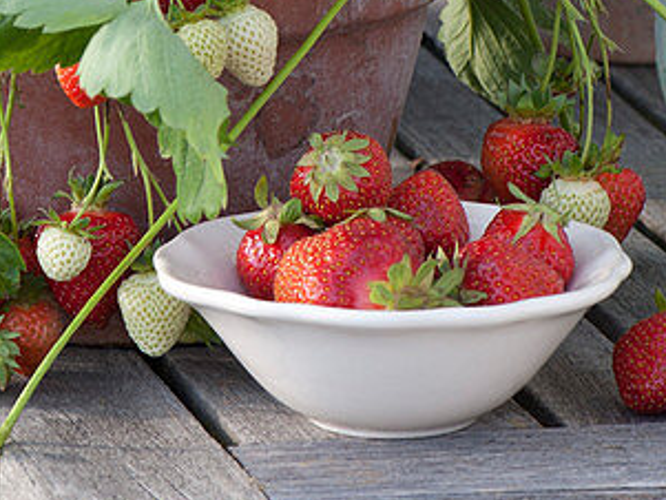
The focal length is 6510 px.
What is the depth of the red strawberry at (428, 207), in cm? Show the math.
Edge pixels: (405, 178), (464, 247)
Actual size ≈ 2.9 cm
Apparent size = √((464 − 405)² + (247 − 178)²) = 91 px
Distance = focal length × actual size / apparent size = 6510 × 2.9 / 91 = 207.5 cm
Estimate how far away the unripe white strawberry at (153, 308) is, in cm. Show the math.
Edge pixels: (120, 284), (178, 341)
Actual size ≈ 2.6 cm
Apparent size = √((178 − 120)² + (341 − 284)²) = 81 px
Distance = focal length × actual size / apparent size = 6510 × 2.6 / 81 = 209.0 cm
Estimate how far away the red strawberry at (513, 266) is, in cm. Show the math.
Edge pixels: (462, 276), (562, 276)
Actual size ≈ 3.2 cm
Apparent size = 562 − 462 = 100 px
Distance = focal length × actual size / apparent size = 6510 × 3.2 / 100 = 208.3 cm
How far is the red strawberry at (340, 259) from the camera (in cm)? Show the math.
Edge pixels: (274, 299), (420, 233)
Actual size ≈ 5.1 cm
Apparent size = √((420 − 274)² + (299 − 233)²) = 160 px
Distance = focal length × actual size / apparent size = 6510 × 5.1 / 160 = 207.5 cm
